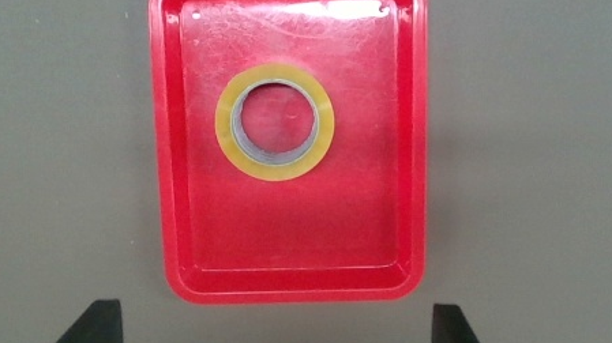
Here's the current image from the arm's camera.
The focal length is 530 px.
[request] Could you tell me the width of the tape?
A. 0.048 meters
B. 0.109 meters
C. 0.165 meters
D. 0.073 meters
[reply] B
[request] Tell me the distance from the camera to the tape.
A. 0.492 meters
B. 0.237 meters
[reply] A
[request] How far into the scene is the tray, counting from the camera?
A. 0.314 meters
B. 0.558 meters
C. 0.177 meters
D. 0.100 meters
[reply] B
